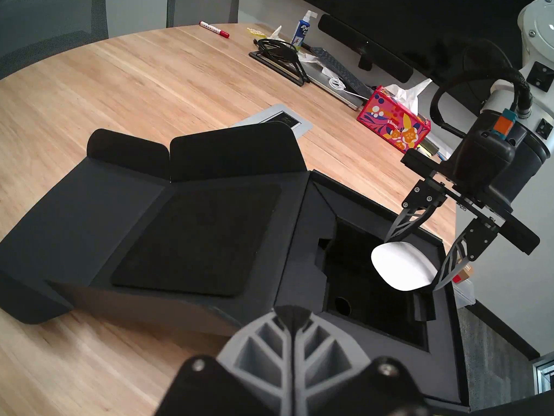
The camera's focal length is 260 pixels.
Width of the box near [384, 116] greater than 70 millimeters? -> Yep
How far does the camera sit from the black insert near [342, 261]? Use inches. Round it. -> 14 inches
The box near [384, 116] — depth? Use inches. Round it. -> 34 inches
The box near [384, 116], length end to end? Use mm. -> 224 millimeters
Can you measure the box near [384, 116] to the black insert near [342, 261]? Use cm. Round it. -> 72 centimeters
